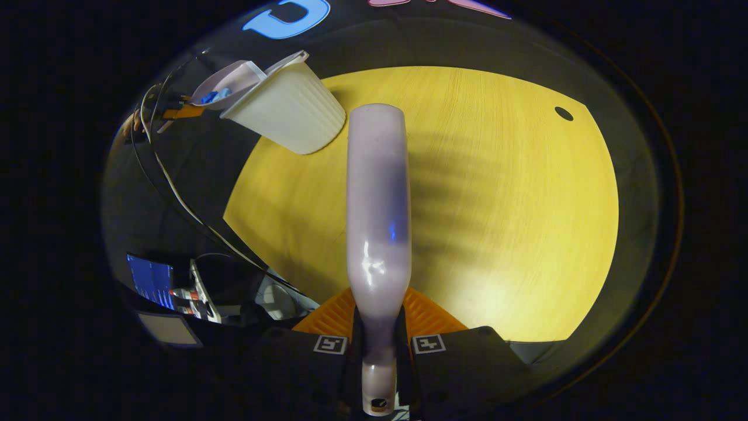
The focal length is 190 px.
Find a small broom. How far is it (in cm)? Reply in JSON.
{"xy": [377, 205], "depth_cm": 9.2}
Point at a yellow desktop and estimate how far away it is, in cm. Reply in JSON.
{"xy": [497, 205], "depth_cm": 22.0}
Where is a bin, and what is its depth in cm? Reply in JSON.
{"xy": [289, 108], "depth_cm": 21.4}
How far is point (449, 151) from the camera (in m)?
0.25
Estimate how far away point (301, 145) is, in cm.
31.1
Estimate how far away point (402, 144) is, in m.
0.10
